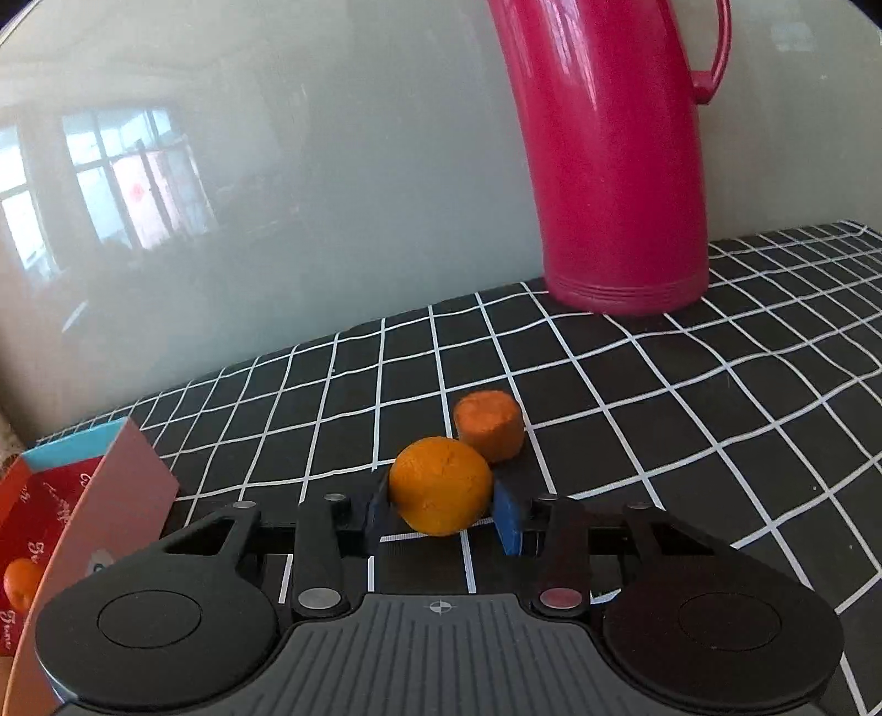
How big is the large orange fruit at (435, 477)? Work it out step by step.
Actual span ≈ 3.4 cm
Opposite edges: (409, 446), (472, 523)
Apparent span = √((472 − 409)² + (523 − 446)²) = 99 px
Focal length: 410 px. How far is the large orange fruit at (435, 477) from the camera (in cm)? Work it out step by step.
Distance from the camera = focal length × actual span ÷ apparent span = 410 × 3.4 ÷ 99 = 14.1 cm
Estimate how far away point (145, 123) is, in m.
0.240
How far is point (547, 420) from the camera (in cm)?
19.5
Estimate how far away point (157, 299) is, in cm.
32.6
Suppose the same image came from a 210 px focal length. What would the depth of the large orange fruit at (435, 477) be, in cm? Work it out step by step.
Distance from the camera = focal length × actual span ÷ apparent span = 210 × 3.4 ÷ 99 = 7.2 cm
